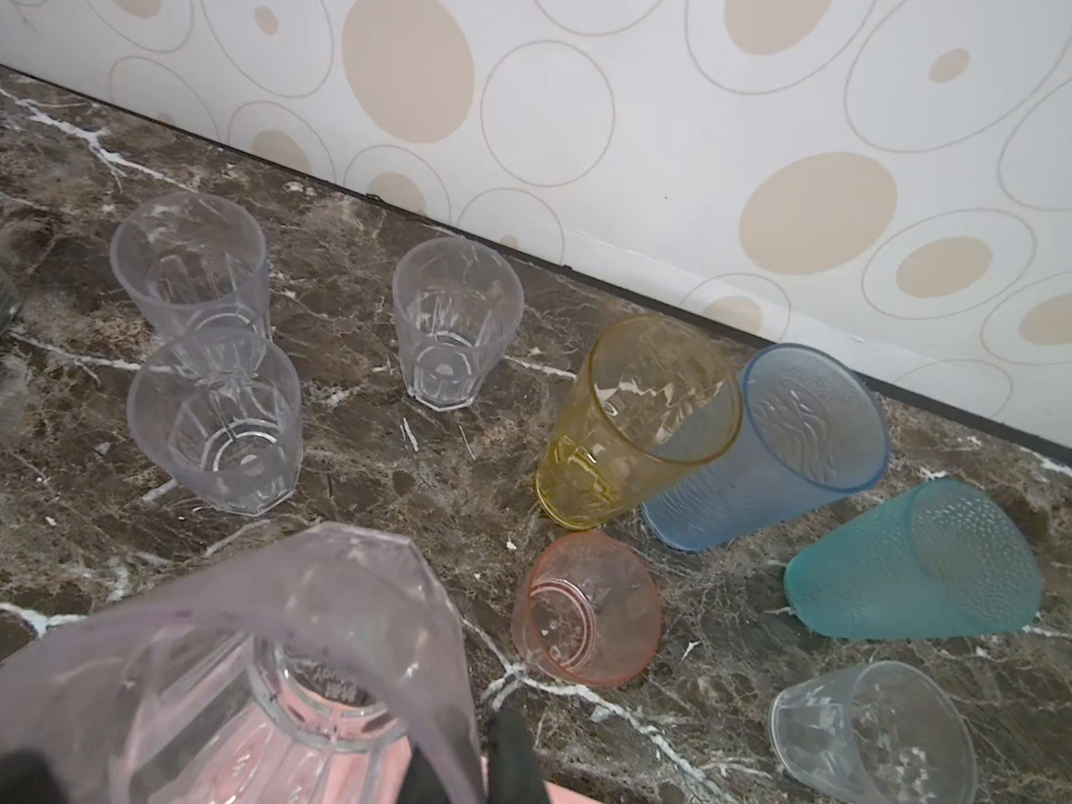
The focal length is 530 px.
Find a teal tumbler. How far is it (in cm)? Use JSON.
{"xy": [923, 568], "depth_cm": 28.3}
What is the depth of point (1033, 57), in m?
0.31
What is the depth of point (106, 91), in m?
0.48
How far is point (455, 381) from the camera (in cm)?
36.0
